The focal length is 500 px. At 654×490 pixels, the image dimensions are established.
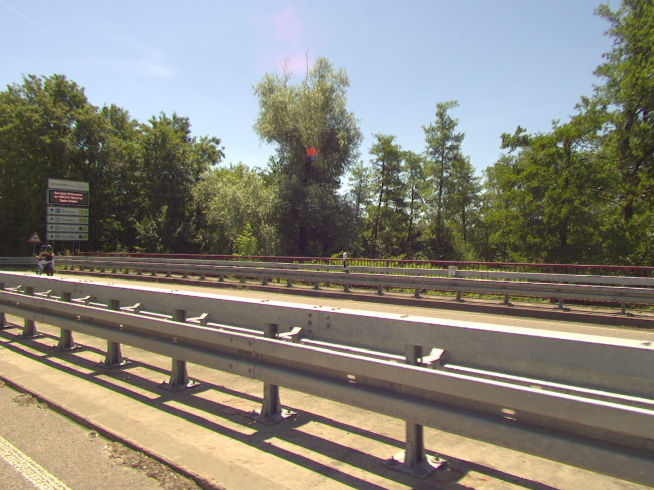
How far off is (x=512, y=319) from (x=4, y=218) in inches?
1727

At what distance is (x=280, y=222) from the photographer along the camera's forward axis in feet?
113

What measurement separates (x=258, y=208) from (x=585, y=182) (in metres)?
19.3

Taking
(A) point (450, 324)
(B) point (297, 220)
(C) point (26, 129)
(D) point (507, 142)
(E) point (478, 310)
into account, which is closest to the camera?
(A) point (450, 324)

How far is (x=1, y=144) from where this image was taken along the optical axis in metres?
38.6

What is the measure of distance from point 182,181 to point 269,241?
11277 mm

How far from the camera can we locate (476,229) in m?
45.8

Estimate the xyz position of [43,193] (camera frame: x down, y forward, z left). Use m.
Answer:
(-3.77, 37.48, 21.19)

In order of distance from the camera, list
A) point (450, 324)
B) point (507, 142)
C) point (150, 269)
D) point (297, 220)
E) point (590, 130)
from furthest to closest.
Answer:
point (297, 220) > point (507, 142) > point (150, 269) > point (590, 130) > point (450, 324)

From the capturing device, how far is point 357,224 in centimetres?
3464

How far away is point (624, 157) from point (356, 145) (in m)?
15.8

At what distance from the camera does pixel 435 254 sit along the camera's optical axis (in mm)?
37228

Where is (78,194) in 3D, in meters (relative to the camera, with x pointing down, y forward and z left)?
(-4.06, 41.22, 20.45)

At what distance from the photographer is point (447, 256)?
1578 inches

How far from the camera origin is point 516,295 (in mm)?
12575

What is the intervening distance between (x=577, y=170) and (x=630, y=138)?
4.97m

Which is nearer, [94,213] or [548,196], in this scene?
[548,196]

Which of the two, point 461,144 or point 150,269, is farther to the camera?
point 461,144

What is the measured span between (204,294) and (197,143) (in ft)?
78.7

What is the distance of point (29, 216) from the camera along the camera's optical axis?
38.4 meters

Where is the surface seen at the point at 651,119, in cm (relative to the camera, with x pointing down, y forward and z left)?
(-619, 2542, -1641)

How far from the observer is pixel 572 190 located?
2388 centimetres

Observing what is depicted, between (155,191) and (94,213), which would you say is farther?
(94,213)
